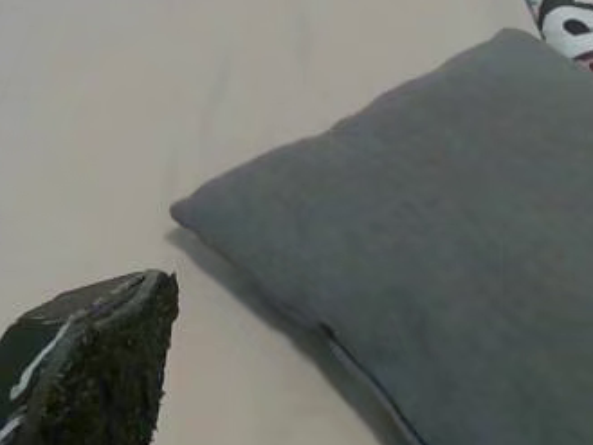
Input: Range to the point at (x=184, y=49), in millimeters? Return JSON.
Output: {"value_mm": 559}
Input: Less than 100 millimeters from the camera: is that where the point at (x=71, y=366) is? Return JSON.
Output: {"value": true}
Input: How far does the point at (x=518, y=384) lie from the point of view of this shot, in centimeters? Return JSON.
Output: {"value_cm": 29.3}
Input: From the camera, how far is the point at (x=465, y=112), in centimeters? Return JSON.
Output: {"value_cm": 37.9}
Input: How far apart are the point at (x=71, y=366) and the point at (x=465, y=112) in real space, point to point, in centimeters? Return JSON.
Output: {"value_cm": 33.4}
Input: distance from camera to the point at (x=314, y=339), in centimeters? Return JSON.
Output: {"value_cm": 39.2}
